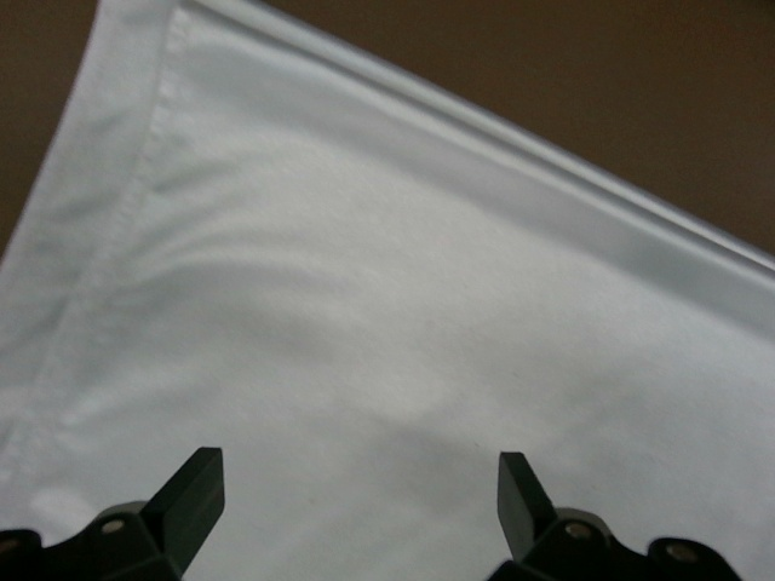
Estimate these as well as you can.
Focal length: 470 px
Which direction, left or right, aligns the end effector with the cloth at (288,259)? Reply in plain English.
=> With the gripper as reference, the cloth at (288,259) sits to the left.
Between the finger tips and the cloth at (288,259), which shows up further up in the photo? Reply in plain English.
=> In the photo, the cloth at (288,259) appears further up.
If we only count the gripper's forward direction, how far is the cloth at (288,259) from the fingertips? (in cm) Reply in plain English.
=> Looking down the gripper's axis, the fingertips are behind the cloth at (288,259) by 10.4 centimeters.
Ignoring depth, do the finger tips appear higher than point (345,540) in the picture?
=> Yes.
